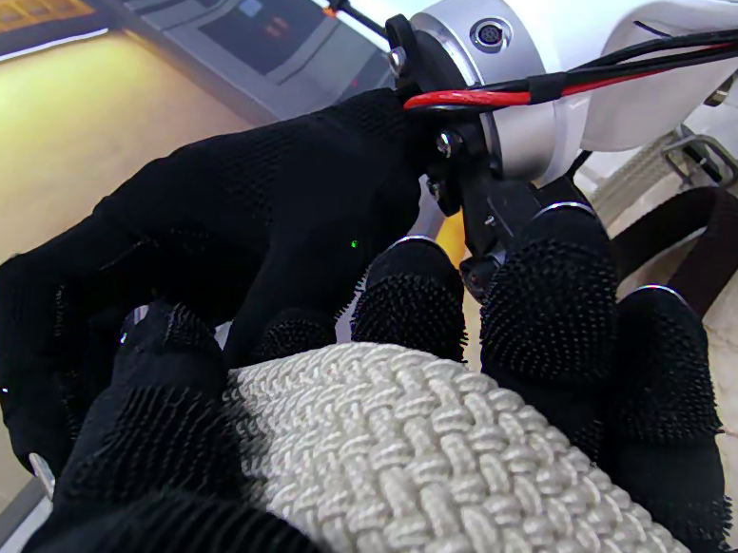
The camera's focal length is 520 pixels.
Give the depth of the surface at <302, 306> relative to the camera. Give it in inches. Relative to the camera, the surface at <302, 306> sits at a depth of 5.4 in.
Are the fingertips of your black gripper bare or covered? Covered
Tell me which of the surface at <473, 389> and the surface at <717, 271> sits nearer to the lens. In this photo, of the surface at <473, 389> and the surface at <717, 271>, the one closer to the camera is the surface at <473, 389>.
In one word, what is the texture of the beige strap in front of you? Woven
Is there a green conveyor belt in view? No, there isn't one.
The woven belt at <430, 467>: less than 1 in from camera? nope
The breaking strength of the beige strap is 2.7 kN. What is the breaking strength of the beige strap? 2.7 kN
